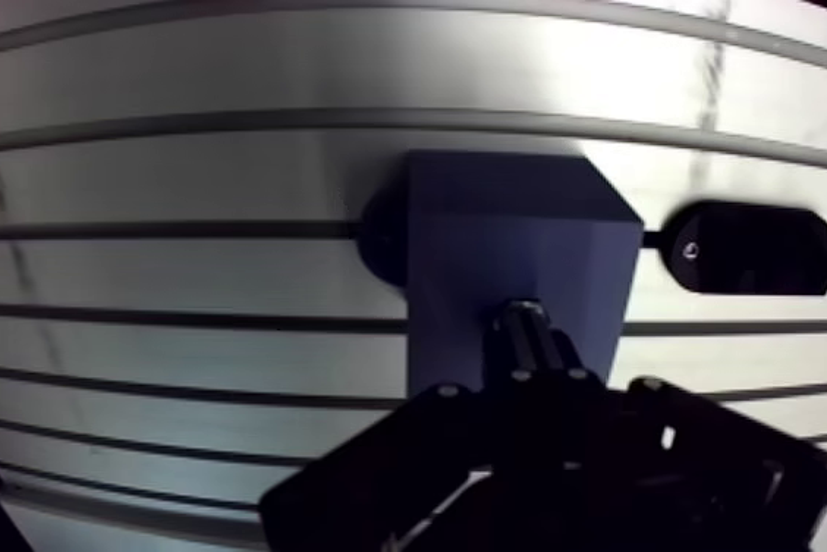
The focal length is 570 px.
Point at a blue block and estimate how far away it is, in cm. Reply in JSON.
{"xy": [524, 231], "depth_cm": 16.8}
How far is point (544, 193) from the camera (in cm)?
18.5
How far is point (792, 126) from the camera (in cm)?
21.6
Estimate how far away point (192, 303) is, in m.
0.263
